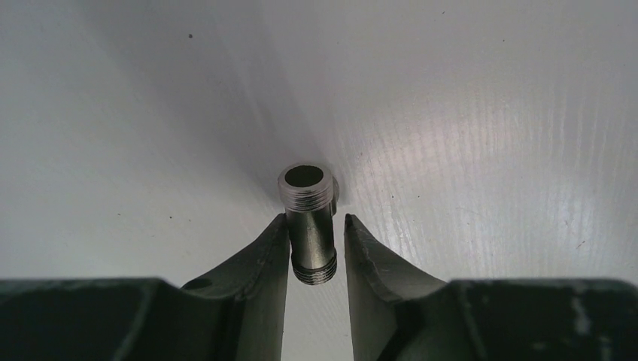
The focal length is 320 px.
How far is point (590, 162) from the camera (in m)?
0.146
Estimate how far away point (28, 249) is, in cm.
17.2
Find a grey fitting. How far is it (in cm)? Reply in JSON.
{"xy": [308, 187], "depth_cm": 11.7}
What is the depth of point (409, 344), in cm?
4.9
